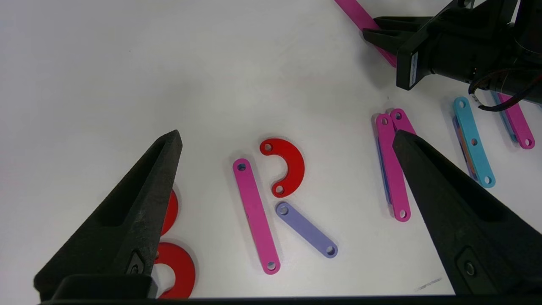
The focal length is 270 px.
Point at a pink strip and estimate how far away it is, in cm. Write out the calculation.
Position in the image: (251, 199)
Endpoints: (239, 159), (273, 273)
Size in the image = √((273 - 239)² + (273 - 159)²) = 119 px
Physical size ≈ 13.2 cm
Depth = focal length · physical size / size in the image = 270 · 13.2 / 119 = 29.9 cm
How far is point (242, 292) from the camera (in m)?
0.301
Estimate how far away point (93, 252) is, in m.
0.068
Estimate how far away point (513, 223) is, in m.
0.075
